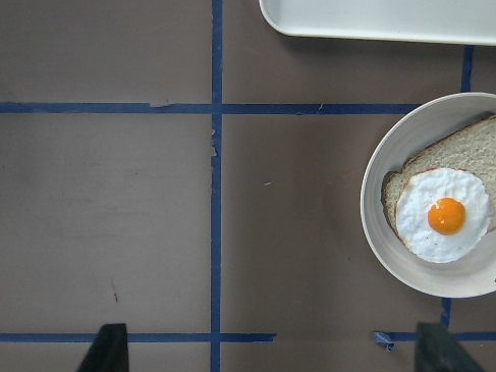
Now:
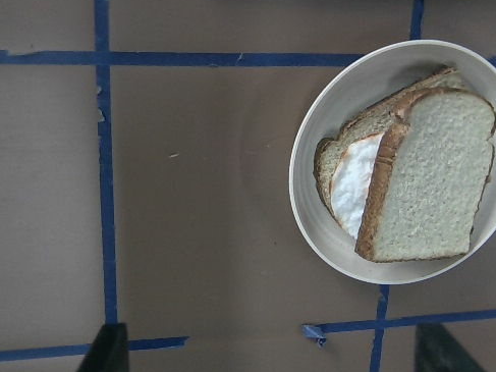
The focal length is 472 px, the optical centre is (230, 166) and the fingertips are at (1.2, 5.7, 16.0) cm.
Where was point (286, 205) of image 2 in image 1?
[358, 226]
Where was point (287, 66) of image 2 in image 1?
[358, 114]
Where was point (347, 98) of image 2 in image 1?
[409, 139]
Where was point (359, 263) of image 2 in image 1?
[421, 278]
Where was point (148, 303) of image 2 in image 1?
[244, 302]
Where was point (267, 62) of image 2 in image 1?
[342, 111]
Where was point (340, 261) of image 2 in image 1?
[406, 276]
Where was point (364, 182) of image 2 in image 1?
[423, 208]
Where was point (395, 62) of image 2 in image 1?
[448, 110]
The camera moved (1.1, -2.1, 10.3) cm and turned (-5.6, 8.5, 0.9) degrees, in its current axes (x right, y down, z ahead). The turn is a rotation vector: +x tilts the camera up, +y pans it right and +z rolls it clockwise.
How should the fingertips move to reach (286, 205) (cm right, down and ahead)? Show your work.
Same point in image 1: (358, 226)
Lens distortion: small
With the camera's turn undone = (358, 226) rotated by (5.6, -8.5, -0.9) degrees = (285, 177)
Shift in y = 177 − 205 = -28 px
Pixels from centre = 177 − 166 = 11 px
Depth = (focal length × move down − pixels from centre × move ahead) / shift = (472 × (-2.1) − 11 × 10.3) / (-28) = (-991.2 − 113.3) / (-28) = -1104.5 / (-28) = 39.4 cm
Right of the camera = (x − centre x) × depth / focal length = (286 − 230) × 39.4 / 472 = 4.7 cm
Down from the camera = (y − centre y) × depth / focal length = (205 − 166) × 39.4 / 472 = 3.3 cm
Offset = (right, down, depth) − fingertips = (4.7, 3.3, 39.4) − (1.2, 5.7, 16.0) = (3.5, -2.4, 23.4) cm
Would the fingertips close on that exact spot? no
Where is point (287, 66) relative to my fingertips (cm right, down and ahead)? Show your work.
Same point in image 1: (358, 114)
Lens distortion: small
With the camera's turn undone = (358, 114) rotated by (5.6, -8.5, -0.9) degrees = (285, 67)
Shift in x = 285 − 287 = -2 px, too small to triangulate
Depth ≈ 36.4 cm
Right of the camera = (x − centre x) × depth / focal length = (287 − 230) × 36.4 / 472 = 4.4 cm
Down from the camera = (y − centre y) × depth / focal length = (66 − 166) × 36.4 / 472 = -7.7 cm
Offset = (right, down, depth) − fingertips = (4.4, -7.7, 36.4) − (1.2, 5.7, 16.0) = (3.2, -13.4, 20.4) cm
Would the fingertips close on that exact spot? no
